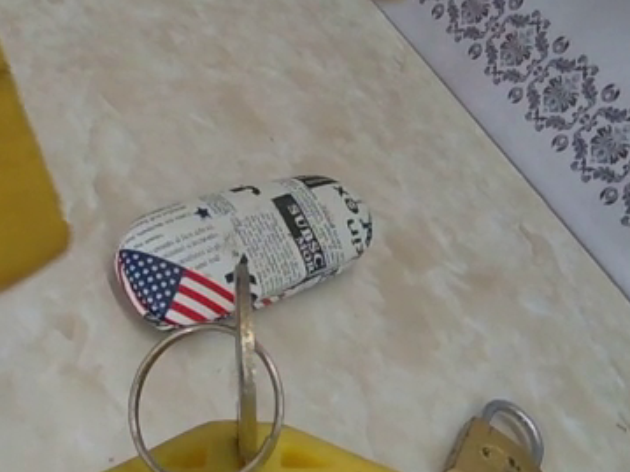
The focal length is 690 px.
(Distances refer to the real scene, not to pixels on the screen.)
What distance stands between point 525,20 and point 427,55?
0.347 feet

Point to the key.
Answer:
(244, 360)

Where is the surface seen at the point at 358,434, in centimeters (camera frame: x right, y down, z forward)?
(2.0, 9.6, 34.5)

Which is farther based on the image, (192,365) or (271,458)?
(192,365)

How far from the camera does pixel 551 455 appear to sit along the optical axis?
0.407 meters

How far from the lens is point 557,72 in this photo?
599mm

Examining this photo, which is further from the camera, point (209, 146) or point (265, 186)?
point (209, 146)

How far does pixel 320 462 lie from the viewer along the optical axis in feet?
0.266

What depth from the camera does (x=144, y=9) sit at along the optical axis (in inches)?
19.73

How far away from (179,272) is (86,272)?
0.158 ft

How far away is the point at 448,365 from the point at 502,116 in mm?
304

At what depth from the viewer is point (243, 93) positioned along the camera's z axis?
0.491m

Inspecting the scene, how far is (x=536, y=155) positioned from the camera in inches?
24.40

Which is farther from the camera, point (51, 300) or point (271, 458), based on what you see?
point (51, 300)

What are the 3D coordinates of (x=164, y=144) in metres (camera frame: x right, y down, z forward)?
(-0.092, -0.055, 0.411)

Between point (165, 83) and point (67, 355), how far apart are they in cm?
22.4

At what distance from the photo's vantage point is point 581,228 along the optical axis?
0.597 meters

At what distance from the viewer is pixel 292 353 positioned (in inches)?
14.00
